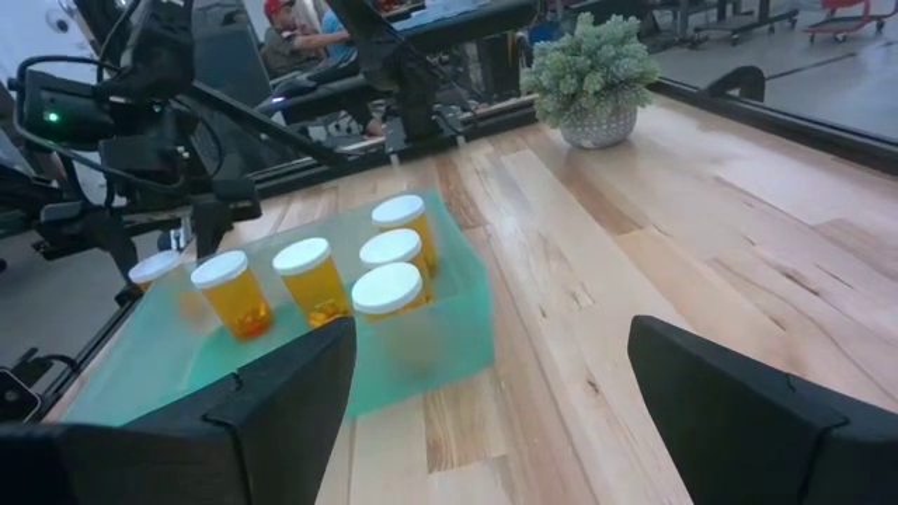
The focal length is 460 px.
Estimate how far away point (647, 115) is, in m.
0.62
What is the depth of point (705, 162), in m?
0.47
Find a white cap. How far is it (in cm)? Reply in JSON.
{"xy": [387, 286], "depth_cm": 27.5}
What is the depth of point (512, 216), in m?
0.47
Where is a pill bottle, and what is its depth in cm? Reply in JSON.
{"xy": [303, 264], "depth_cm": 33.2}
